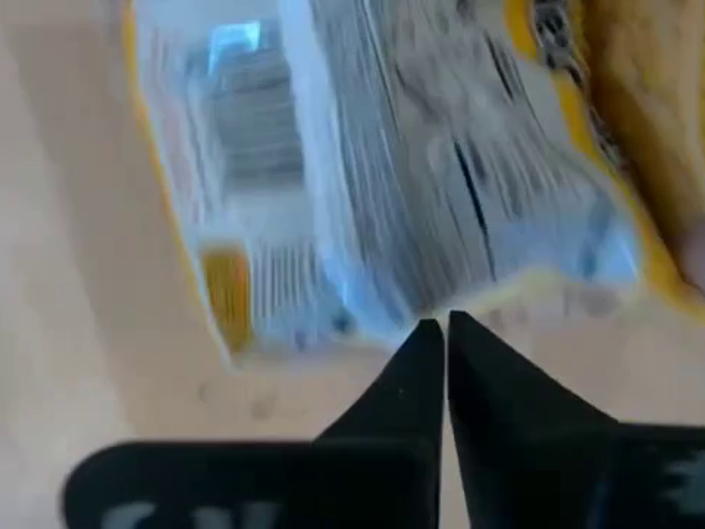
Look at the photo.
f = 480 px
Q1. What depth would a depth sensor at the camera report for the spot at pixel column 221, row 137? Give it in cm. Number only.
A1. 12.2

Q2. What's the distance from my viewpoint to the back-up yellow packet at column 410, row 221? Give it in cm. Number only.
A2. 10.9

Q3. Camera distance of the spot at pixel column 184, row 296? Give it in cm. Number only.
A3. 15.5

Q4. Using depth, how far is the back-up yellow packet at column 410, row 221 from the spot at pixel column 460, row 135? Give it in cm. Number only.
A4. 2.3

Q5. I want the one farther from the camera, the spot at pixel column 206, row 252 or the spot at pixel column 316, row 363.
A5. spot at pixel column 316, row 363

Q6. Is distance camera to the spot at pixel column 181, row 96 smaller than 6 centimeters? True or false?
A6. false

